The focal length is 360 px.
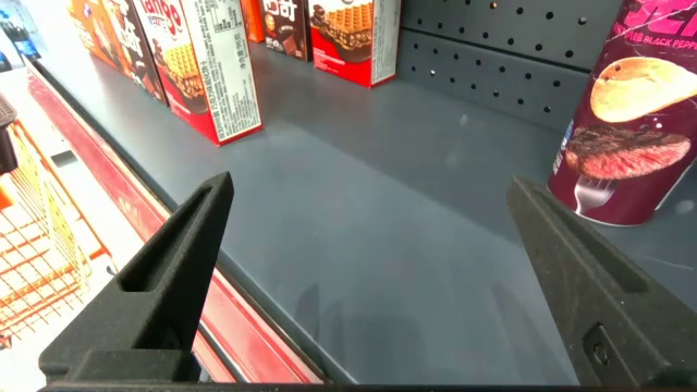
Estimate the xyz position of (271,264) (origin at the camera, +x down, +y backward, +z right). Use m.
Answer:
(0.045, -0.226, -0.048)

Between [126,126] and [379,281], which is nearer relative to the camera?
[379,281]

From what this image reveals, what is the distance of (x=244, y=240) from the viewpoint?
0.241 meters

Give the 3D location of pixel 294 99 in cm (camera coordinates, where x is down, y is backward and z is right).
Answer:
(-10.3, -39.1, -5.8)

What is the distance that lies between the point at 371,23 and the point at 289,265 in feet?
0.892

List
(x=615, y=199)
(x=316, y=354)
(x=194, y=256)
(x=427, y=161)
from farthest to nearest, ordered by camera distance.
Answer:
1. (x=427, y=161)
2. (x=615, y=199)
3. (x=316, y=354)
4. (x=194, y=256)

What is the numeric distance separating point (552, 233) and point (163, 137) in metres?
0.336

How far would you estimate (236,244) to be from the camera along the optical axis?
0.239 m

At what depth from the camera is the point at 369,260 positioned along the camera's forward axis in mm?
230

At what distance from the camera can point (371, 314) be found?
20.2 centimetres

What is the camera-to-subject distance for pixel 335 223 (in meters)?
0.253

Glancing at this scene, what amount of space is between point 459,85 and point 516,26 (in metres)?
0.079

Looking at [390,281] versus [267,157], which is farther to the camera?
[267,157]

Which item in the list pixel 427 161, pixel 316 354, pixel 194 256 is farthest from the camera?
pixel 427 161

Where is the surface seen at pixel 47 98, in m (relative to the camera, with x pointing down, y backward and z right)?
(-0.112, -0.422, -0.357)

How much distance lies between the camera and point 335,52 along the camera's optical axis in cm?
41.7

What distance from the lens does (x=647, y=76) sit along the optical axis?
0.662 feet

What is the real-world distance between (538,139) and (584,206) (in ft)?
0.300

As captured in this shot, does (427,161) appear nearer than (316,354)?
No

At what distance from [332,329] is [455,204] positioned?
0.134 m

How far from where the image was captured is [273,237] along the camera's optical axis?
0.796 ft

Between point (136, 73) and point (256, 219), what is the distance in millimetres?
268

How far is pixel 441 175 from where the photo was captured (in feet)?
0.958
